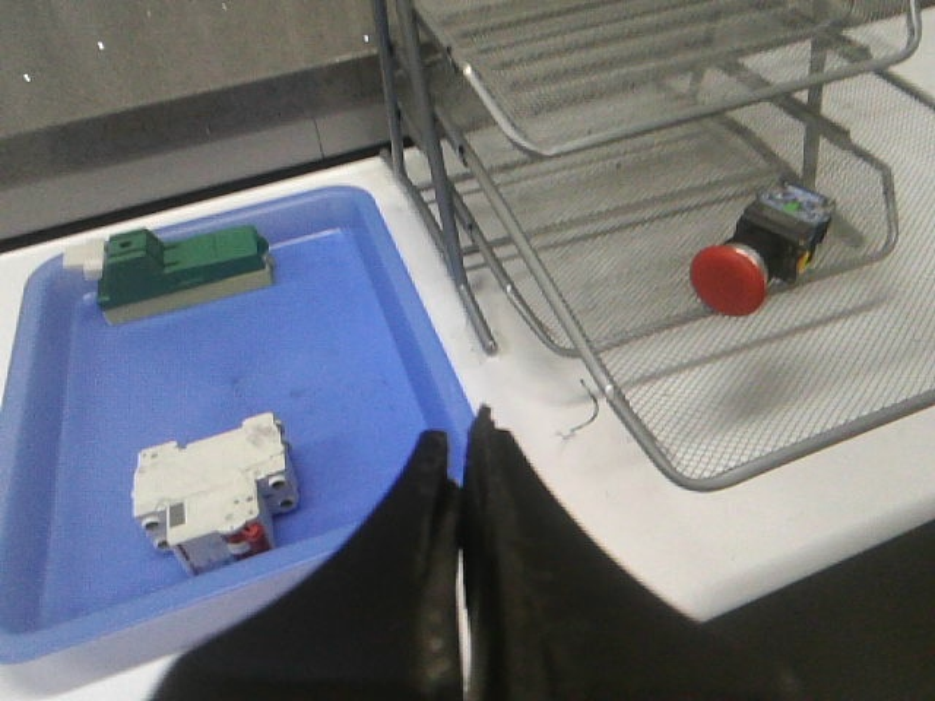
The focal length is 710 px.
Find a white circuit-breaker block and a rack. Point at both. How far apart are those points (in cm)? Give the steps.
White circuit-breaker block: at (209, 495), depth ~ 36.0 cm
Rack: at (615, 159), depth ~ 61.2 cm
Gap in the image plane ~ 33.9 cm
Depth gap = 61.2 - 36.0 = 25.2 cm
Distance = sqrt(gap in the image plane**2 + depth gap**2) = sqrt(33.9**2 + 25.2**2) = 42.2 cm
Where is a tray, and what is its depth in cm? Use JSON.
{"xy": [332, 349], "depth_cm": 48.3}
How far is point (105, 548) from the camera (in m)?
0.385
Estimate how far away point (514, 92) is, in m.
0.399
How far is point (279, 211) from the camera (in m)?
0.568
